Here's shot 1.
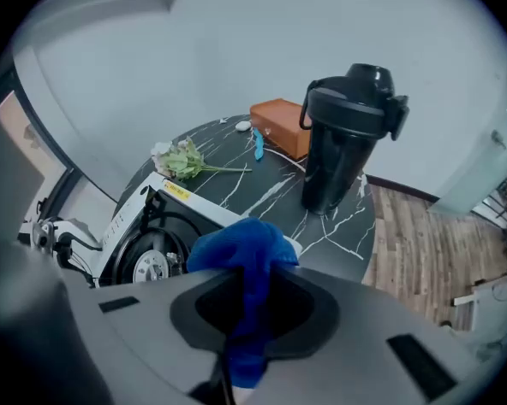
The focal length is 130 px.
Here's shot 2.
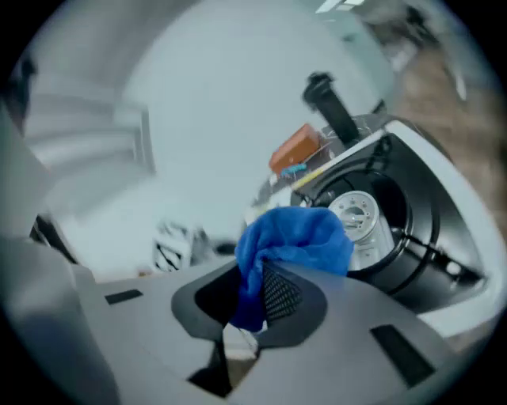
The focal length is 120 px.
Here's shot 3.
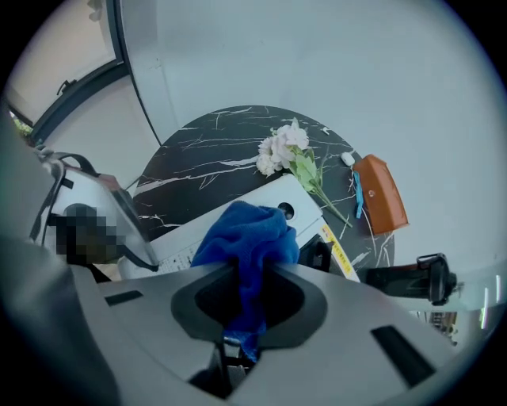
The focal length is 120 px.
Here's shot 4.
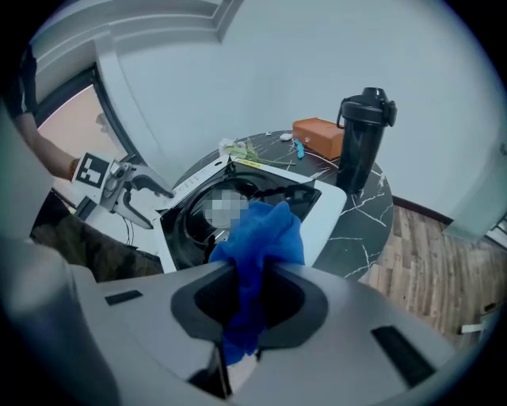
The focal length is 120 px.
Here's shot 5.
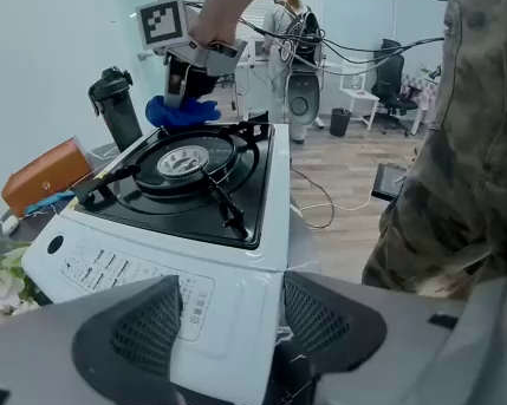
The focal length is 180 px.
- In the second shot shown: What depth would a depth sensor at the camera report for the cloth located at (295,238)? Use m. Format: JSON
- {"estimate_m": 0.104}
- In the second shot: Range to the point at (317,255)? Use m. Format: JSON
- {"estimate_m": 0.095}
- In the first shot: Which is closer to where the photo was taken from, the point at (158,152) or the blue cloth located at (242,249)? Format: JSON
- {"estimate": "blue cloth located at (242,249)"}
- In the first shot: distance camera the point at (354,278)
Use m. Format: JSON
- {"estimate_m": 0.152}
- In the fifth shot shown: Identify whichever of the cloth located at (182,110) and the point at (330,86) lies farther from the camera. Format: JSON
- {"estimate": "point at (330,86)"}
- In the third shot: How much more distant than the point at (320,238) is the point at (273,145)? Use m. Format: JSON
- {"estimate_m": 0.080}
